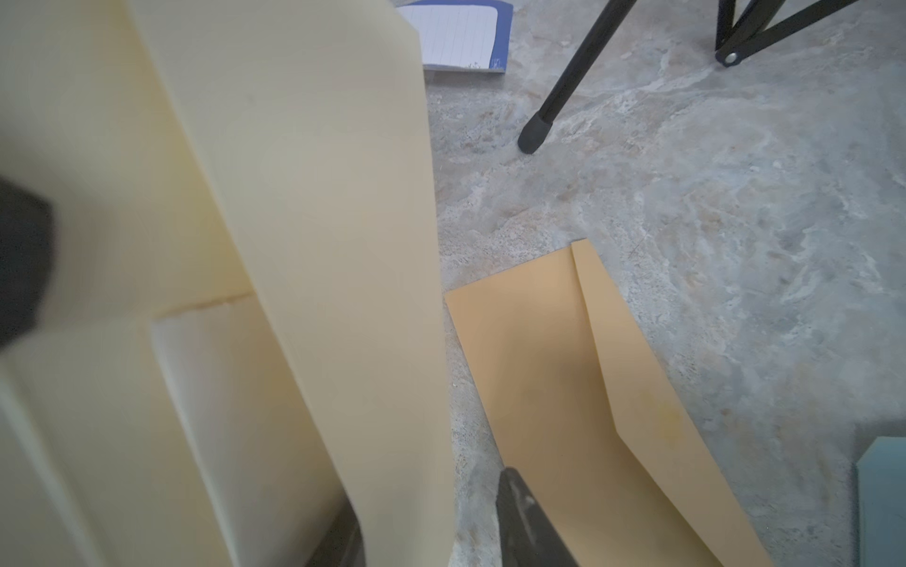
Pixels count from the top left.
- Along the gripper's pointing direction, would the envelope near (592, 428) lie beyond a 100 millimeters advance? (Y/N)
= N.
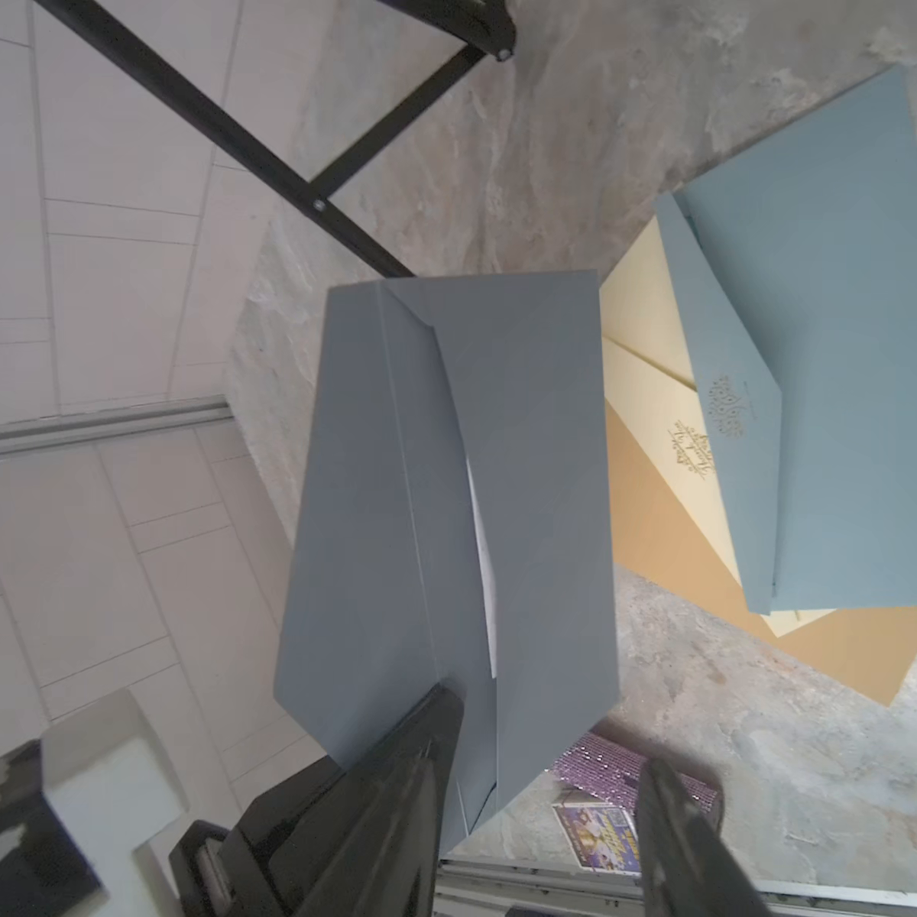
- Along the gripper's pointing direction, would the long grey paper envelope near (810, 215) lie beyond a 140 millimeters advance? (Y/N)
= Y.
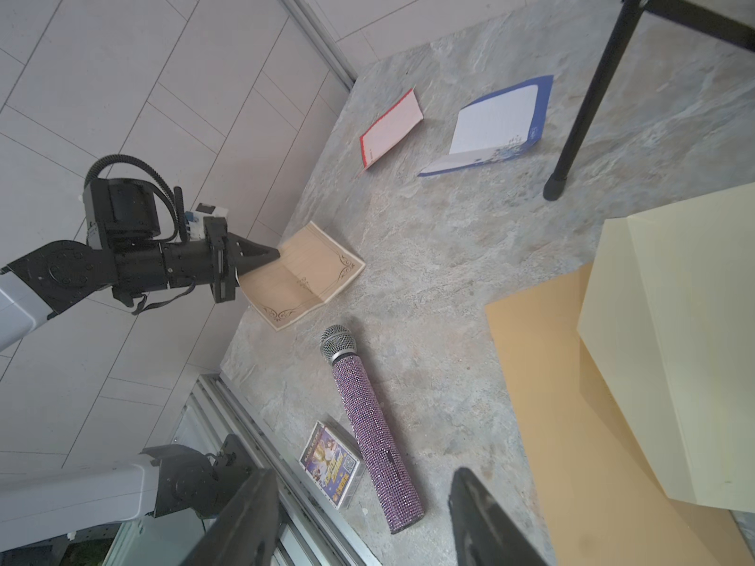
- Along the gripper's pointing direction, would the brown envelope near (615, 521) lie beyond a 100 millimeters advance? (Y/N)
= N.
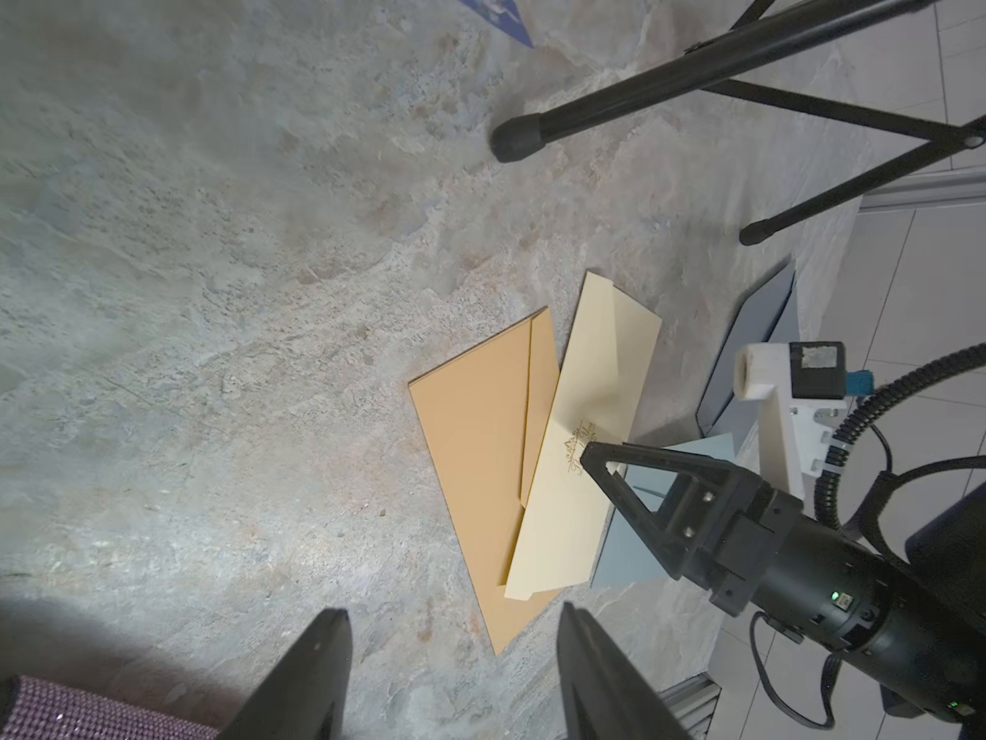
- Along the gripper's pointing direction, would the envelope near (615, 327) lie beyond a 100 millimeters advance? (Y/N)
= Y.
